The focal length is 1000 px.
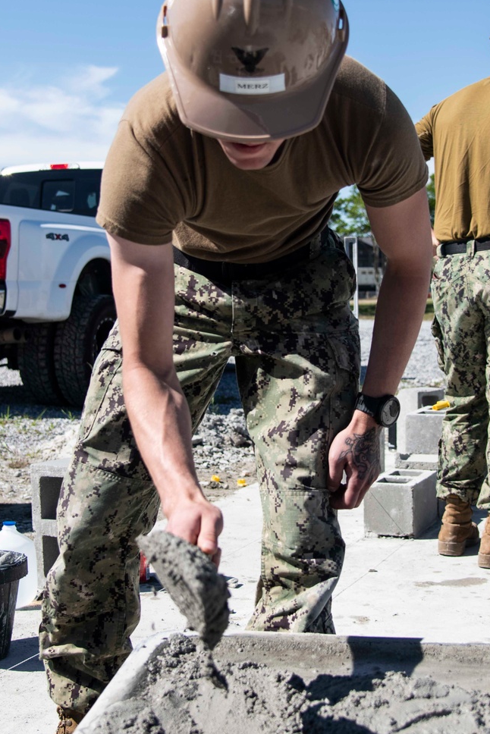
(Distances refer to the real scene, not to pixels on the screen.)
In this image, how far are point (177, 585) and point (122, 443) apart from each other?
31.9 inches

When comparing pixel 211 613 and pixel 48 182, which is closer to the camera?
pixel 211 613

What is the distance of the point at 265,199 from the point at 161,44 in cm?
47

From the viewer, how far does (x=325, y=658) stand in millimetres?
2188

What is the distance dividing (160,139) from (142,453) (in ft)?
2.34

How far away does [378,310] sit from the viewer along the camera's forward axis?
2694 mm

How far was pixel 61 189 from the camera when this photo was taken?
10.2 m

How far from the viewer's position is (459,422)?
465 cm

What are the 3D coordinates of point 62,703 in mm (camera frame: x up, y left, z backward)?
(-868, 470, -2615)

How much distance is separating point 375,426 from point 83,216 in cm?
734

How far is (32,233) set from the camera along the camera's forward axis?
839 cm

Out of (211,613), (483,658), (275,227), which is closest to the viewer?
(211,613)

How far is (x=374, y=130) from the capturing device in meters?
2.31

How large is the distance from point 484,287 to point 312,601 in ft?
7.78

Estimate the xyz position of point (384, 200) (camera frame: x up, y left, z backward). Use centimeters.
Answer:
(41, -35, -248)

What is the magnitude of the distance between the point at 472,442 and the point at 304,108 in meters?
2.95

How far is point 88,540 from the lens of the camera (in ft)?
8.33

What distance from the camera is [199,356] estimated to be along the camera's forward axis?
2661 mm

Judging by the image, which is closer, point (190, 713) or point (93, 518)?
point (190, 713)

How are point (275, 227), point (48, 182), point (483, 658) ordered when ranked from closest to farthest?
point (483, 658), point (275, 227), point (48, 182)

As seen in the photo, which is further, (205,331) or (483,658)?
(205,331)

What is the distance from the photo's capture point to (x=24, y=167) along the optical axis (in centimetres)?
1032

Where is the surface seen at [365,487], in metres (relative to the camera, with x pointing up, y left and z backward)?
(-0.31, -0.30, -2.53)
